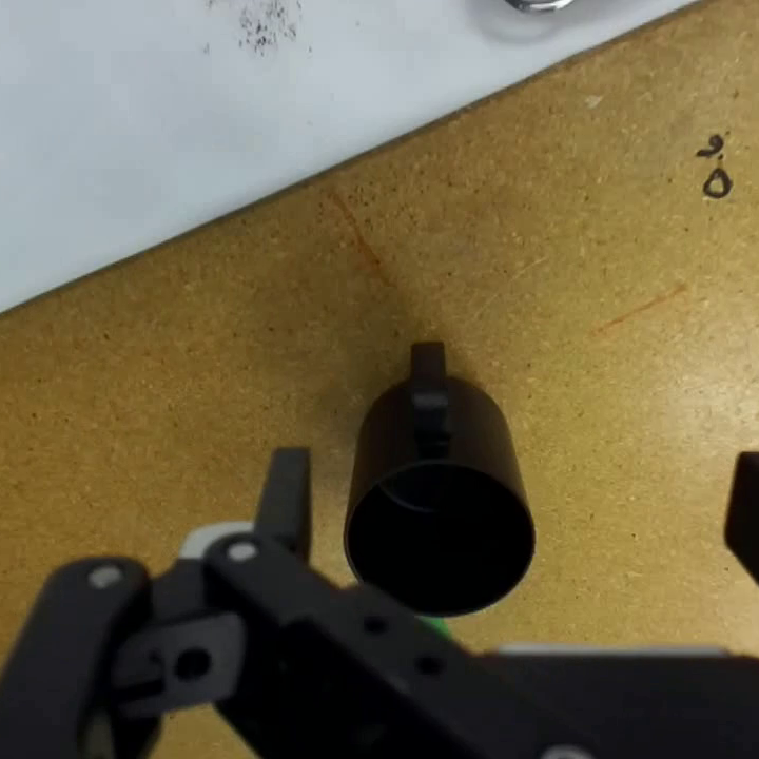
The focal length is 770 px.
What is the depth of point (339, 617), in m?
0.09
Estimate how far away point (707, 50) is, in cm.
33.5
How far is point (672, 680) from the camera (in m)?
0.09
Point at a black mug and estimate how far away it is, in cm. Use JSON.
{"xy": [439, 530], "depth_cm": 38.3}
